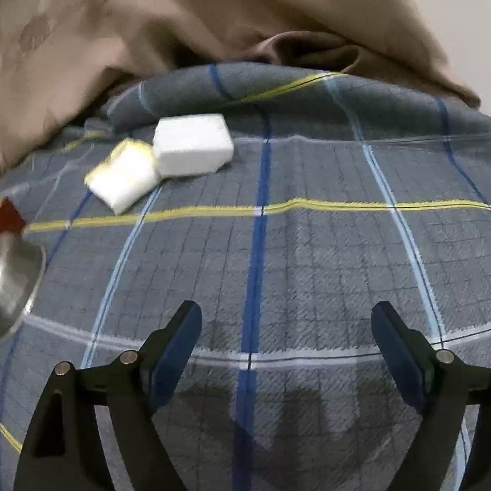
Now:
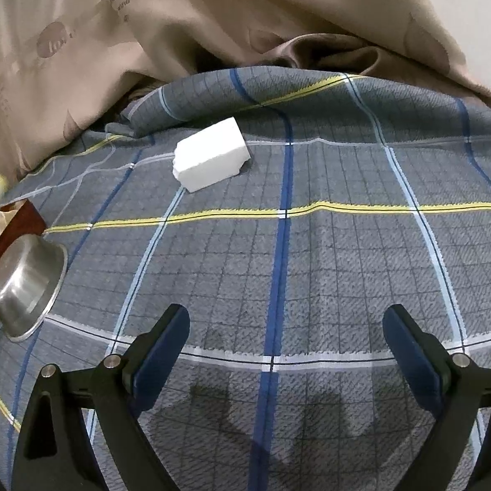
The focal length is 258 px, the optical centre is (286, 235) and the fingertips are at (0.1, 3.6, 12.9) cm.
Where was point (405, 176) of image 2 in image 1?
[382, 174]
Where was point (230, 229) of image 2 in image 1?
[206, 226]
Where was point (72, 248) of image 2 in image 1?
[50, 247]
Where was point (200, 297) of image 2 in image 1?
[177, 294]
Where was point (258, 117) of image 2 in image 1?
[236, 114]
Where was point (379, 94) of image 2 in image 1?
[358, 92]
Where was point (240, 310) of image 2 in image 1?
[217, 307]
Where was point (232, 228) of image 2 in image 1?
[208, 225]
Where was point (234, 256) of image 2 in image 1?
[210, 253]
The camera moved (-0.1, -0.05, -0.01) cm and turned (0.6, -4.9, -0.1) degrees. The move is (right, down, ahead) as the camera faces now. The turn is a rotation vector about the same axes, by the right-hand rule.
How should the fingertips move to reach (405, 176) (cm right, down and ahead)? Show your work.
Same point in image 1: (382, 174)
Lens distortion: too large to triangulate
Estimated depth ~ 21.3 cm
Right of the camera ~ 10.9 cm
Down from the camera ~ -5.4 cm
From the fingertips = (right, down, depth) - fingertips = (10.9, -5.4, 21.3) - (0.1, 3.6, 12.9) = (10.8, -9.0, 8.4) cm
Would the fingertips close on that exact spot? no
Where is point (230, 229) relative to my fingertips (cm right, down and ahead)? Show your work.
Same point in image 1: (206, 226)
Lens distortion: small
Without the rotation = (206, 226) rotated by (-0.6, 4.9, 0.1) degrees = (230, 229)
Disparity in x = 230 - 230 = 0 px, too small to triangulate
Estimated depth ~ 19.0 cm
Right of the camera = (x - centre x) * depth / focal length = (230 - 286) * 19.0 / 258 = -4.1 cm
Down from the camera = (y - centre y) * depth / focal length = (229 - 235) * 19.0 / 258 = -0.4 cm
From the fingertips = (right, down, depth) - fingertips = (-4.1, -0.4, 19.0) - (0.1, 3.6, 12.9) = (-4.2, -4.0, 6.1) cm
Would the fingertips close on that exact spot? no
